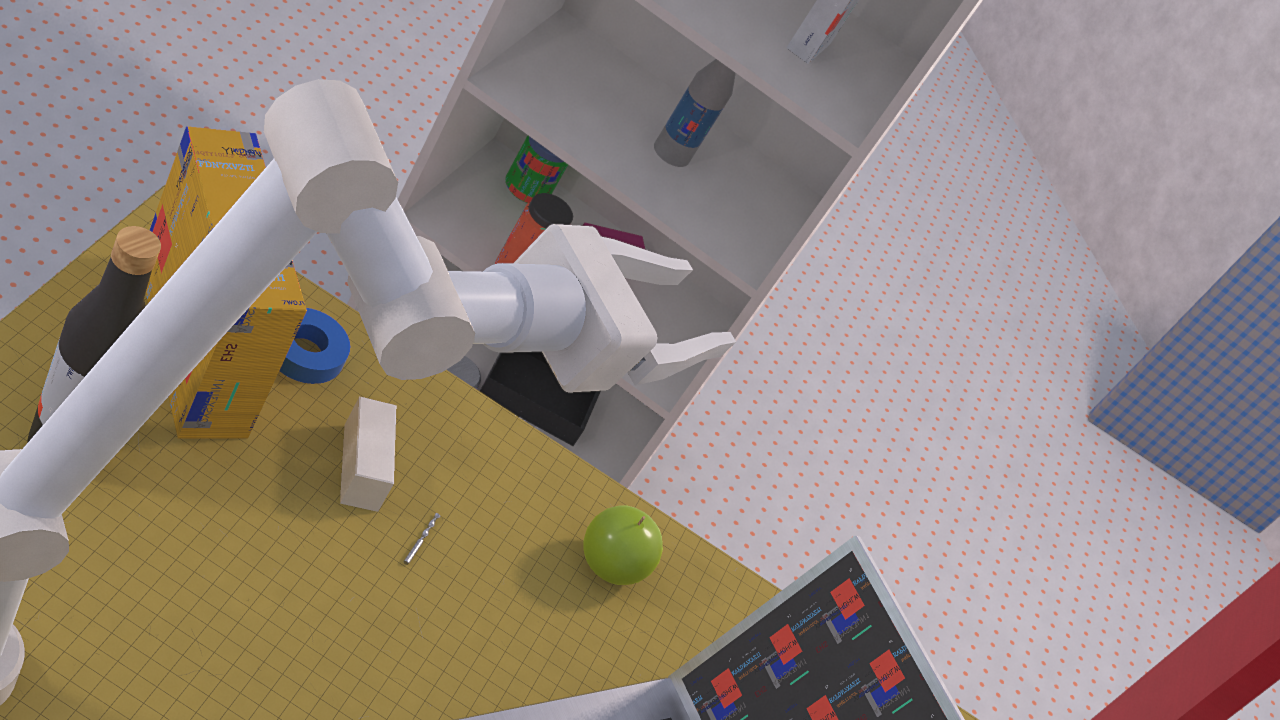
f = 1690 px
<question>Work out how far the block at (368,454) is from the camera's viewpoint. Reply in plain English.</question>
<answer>It's about 1.38 metres away.</answer>
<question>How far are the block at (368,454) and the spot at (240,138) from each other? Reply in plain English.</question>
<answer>approx 0.28 metres</answer>
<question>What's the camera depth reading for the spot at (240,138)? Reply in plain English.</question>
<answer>I'd estimate 1.38 metres.</answer>
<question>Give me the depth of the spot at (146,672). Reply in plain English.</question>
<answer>It's 1.21 metres away.</answer>
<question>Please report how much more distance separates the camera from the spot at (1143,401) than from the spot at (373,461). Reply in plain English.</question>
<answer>It's 2.14 metres deeper.</answer>
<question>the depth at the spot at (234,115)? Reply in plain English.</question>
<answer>It's 3.05 metres away.</answer>
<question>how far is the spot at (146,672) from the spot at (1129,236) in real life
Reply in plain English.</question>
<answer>Straight line: 3.19 metres.</answer>
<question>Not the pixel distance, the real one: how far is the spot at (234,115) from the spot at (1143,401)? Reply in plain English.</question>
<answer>My estimate is 1.91 metres.</answer>
